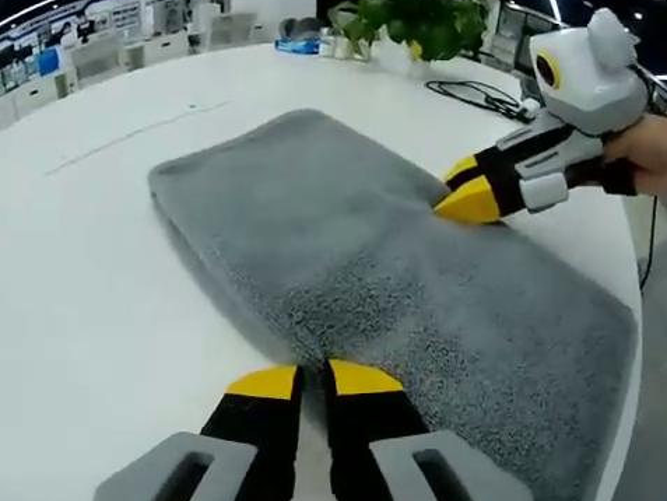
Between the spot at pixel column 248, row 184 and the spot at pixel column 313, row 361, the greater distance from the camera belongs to the spot at pixel column 248, row 184.
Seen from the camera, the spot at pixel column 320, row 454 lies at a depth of 10.2 cm.
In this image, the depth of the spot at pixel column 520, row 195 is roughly 16.1 cm.
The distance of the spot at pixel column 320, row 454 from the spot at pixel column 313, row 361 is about 4.2 cm.
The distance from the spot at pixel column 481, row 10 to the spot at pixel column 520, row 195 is 66.0 cm.
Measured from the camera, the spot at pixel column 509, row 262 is 16.6 cm away.
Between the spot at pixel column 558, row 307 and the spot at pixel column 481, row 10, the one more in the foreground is the spot at pixel column 558, row 307.
